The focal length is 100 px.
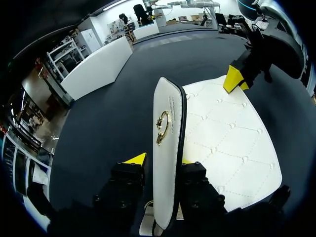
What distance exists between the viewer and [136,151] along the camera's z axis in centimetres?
19.0

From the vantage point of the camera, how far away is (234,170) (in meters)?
0.083

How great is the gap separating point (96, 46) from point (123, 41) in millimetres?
4264

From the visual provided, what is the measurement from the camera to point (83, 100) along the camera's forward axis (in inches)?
16.31

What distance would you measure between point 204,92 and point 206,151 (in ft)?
0.332

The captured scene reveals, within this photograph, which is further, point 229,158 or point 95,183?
point 95,183

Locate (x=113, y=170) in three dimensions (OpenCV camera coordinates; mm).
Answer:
(-38, 45, 75)

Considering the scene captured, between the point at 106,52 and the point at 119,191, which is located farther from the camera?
the point at 106,52

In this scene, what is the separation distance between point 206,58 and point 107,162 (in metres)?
0.470

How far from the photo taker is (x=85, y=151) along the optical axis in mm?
224

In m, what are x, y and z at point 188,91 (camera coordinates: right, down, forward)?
(0.055, -0.047, 0.178)

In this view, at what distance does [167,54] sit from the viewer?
0.430m

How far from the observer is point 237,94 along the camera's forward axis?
0.417ft

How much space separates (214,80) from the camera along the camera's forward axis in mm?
167

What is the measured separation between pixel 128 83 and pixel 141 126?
204 millimetres

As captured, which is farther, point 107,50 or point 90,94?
point 90,94

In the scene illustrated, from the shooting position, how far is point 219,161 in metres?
0.097
